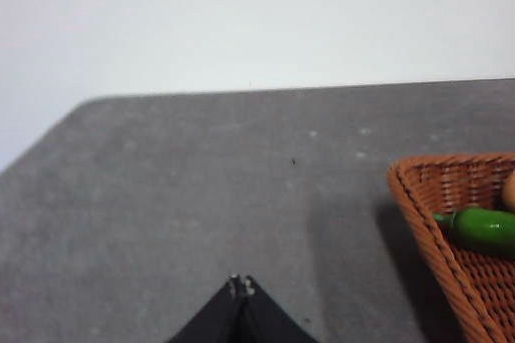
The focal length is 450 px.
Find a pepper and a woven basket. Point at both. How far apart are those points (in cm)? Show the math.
Pepper: pixel (489, 231), depth: about 32.0 cm
Woven basket: pixel (500, 299), depth: about 29.7 cm
Offset in the image plane: about 4.3 cm
Depth offset = 32.0 - 29.7 = 2.3 cm
Distance = sqrt(offset in the image plane^2 + depth offset^2) = sqrt(4.3^2 + 2.3^2) = 4.9 cm
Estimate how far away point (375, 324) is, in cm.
30.1
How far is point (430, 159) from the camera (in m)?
0.368
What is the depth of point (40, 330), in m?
0.315
